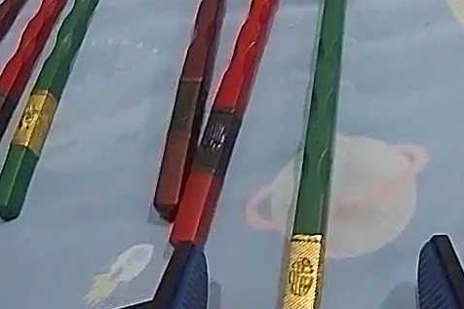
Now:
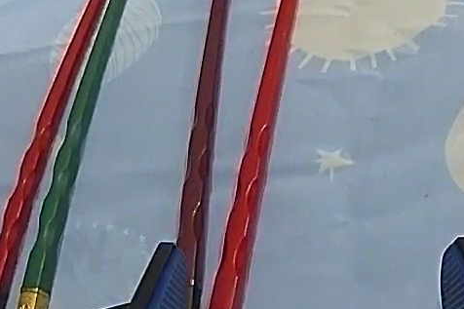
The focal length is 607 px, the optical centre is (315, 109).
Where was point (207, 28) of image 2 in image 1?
out of view
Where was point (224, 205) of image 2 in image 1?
[236, 23]
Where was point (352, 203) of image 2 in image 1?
[357, 25]
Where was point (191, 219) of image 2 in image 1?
[204, 32]
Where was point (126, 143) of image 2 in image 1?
out of view
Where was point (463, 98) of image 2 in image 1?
out of view
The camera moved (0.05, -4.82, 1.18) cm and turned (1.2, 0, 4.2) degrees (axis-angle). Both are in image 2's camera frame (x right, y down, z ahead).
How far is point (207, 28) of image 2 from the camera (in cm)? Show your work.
In image 1: out of view, so can't triangulate
Depth by eye ≈ 21.3 cm
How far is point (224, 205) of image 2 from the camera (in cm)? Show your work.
In image 1: (236, 23)
Lens distortion: small
Without the rotation = (236, 23) rotated by (-1.2, 0, -4.2) degrees = (231, 42)
Parallax in y = 42 − 205 = -163 px
Pixels from centre = 42 − 109 = -67 px
Depth = (focal length × move down − pixels from centre × move ahead) ÷ parallax = (607 × (-4.82) − (-67) × 1.18) ÷ (-163) = (-2925.74 − (-79.06)) ÷ (-163) = -2846.68 ÷ (-163) = 17.5 cm
